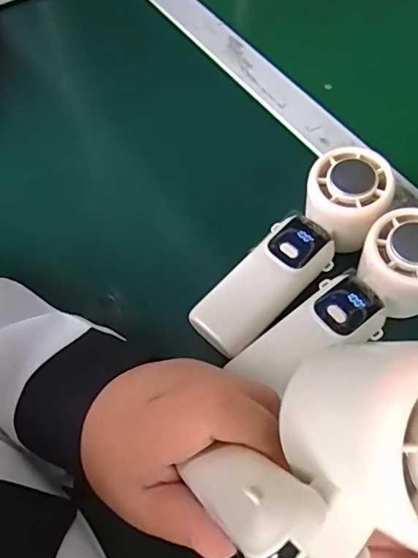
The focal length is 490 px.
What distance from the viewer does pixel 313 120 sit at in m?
0.43

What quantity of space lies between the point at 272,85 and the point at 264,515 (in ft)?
1.33

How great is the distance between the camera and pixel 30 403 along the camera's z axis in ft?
0.77

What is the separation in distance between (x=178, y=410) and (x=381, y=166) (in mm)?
238

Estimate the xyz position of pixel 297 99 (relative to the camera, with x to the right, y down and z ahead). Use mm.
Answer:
(78, -157, 438)

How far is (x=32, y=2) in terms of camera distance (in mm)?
544

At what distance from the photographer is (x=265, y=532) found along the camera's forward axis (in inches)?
4.94

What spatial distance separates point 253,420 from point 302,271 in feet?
0.54

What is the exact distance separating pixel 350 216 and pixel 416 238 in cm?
4.3

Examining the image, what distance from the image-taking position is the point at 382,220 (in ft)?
1.01

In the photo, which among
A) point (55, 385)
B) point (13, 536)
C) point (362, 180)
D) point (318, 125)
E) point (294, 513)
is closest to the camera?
point (294, 513)

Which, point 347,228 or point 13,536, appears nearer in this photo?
point 13,536

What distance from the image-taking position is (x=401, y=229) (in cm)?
30.4

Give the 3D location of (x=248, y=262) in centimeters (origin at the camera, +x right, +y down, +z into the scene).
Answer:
(2.7, -1.0, 32.6)

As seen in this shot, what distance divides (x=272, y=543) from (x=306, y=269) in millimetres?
211

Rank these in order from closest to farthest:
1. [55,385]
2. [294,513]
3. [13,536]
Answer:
1. [294,513]
2. [13,536]
3. [55,385]

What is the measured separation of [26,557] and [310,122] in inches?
14.92

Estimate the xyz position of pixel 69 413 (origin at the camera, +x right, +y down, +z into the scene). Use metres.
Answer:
(-0.069, 0.067, 0.243)

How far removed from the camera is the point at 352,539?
0.438 ft

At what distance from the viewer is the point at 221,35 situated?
0.50 meters

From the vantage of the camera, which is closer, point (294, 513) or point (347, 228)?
point (294, 513)

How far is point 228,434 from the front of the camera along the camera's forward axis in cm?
16.6
